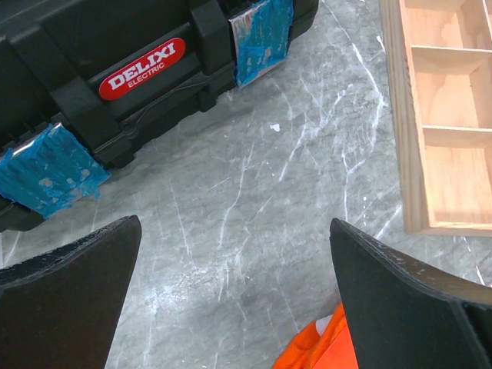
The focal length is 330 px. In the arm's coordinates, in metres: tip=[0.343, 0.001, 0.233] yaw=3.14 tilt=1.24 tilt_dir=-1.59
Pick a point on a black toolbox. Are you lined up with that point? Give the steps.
Black toolbox: at (18, 82)
Spot straight below the gripper: (231, 274)
Offset right in the picture ≈ -0.135 m
Offset up in the picture ≈ 0.094 m
Picture right, in the arm's axes = (cos(yaw), sin(yaw)) = (cos(3.14), sin(3.14)) = (-1.000, 0.002)
Picture up, in the arm's axes = (-sin(yaw), cos(yaw)) = (-0.002, -1.000)
Move = offset right × picture right + offset up × picture up = -0.135 × (-1.000, 0.002) + 0.094 × (-0.002, -1.000) = (0.135, -0.094) m
New position = tip + move = (0.343, 0.001) + (0.135, -0.094) = (0.478, -0.093) m
Length of the move = √(0.135² + (-0.094)²) = 0.165 m
Lined up (within 0.02 m)? 0.165 ≥ 0.02, so no
